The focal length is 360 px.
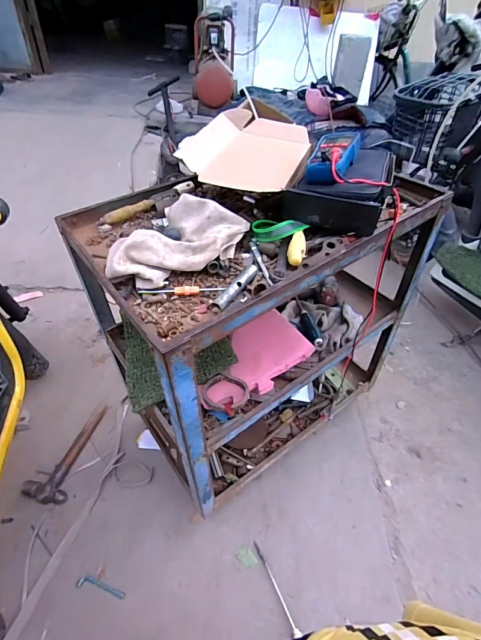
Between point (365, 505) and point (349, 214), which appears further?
point (365, 505)

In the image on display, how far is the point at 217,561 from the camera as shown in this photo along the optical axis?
873 millimetres

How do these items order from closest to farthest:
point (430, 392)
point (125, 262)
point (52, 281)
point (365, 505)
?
point (125, 262) → point (365, 505) → point (430, 392) → point (52, 281)

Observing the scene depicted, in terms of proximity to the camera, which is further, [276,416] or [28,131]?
[28,131]

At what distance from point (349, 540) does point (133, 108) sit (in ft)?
7.90

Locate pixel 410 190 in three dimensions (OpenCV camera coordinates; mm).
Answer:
(353, -268, 749)

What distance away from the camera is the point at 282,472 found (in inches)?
41.25

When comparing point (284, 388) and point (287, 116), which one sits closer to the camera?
point (284, 388)

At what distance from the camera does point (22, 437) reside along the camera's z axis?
1066mm

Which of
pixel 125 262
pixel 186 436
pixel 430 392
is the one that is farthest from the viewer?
pixel 430 392

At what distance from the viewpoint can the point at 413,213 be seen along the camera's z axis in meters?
0.65

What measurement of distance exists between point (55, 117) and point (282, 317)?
209.0 cm

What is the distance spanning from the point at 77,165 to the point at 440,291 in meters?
1.87

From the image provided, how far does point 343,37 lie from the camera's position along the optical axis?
2057 millimetres

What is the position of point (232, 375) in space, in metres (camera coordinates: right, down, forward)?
(-0.017, 0.116, 0.752)

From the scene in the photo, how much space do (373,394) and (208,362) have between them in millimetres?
720

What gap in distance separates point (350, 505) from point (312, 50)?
2.61 m

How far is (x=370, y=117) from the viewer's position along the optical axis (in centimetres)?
197.6

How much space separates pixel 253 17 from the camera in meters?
2.27

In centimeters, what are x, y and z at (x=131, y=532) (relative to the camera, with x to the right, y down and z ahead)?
(-27.4, 53.5, 90.7)

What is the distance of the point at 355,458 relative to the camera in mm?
1066

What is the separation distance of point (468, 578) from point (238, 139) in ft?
3.73

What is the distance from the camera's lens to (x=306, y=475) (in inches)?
40.88
